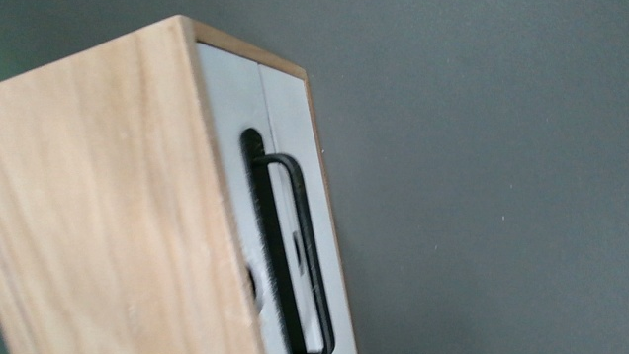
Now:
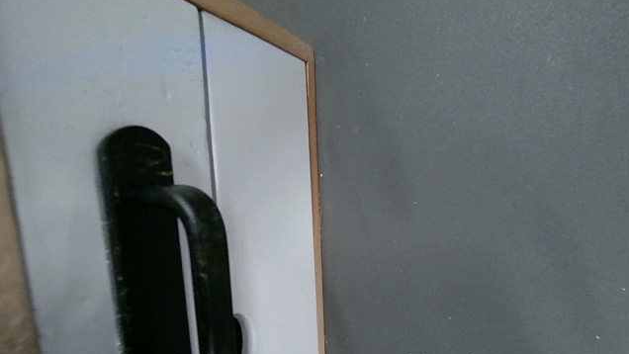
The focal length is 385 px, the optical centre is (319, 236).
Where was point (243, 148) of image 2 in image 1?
[285, 136]
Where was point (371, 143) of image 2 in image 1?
[352, 125]
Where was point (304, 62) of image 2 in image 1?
[302, 80]
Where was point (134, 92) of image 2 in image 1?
[245, 111]
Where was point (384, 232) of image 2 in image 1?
[369, 180]
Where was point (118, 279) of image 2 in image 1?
[254, 199]
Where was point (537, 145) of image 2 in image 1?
[450, 111]
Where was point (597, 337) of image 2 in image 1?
[503, 218]
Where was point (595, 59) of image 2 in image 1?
[472, 58]
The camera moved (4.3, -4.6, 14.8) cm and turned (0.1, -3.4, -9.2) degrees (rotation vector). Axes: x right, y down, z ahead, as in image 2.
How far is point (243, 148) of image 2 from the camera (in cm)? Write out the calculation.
Same point in image 1: (285, 136)
Lens distortion: small
With the camera's turn undone = (285, 136) rotated by (-0.1, 3.4, 9.2) degrees = (324, 135)
Parallax in x = 324 - 243 = 81 px
Pixels from centre = 324 - 319 = 5 px
Depth = (focal length × move right - pixels from centre × move ahead) / parallax = (385 × 4.3 - 5 × 14.8) / 81 = (1655.5 - 74) / 81 = 1581.5 / 81 = 19.5 cm
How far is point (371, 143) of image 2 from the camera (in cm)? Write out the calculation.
Same point in image 1: (352, 125)
Lens distortion: small
With the camera's turn undone = (352, 125) rotated by (-0.1, 3.4, 9.2) degrees = (393, 133)
Parallax in x = 393 - 371 = 22 px
Pixels from centre = 393 - 319 = 74 px
Depth = (focal length × move right - pixels from centre × move ahead) / parallax = (385 × 4.3 - 74 × 14.8) / 22 = (1655.5 - 1095.2) / 22 = 560.3 / 22 = 25.5 cm
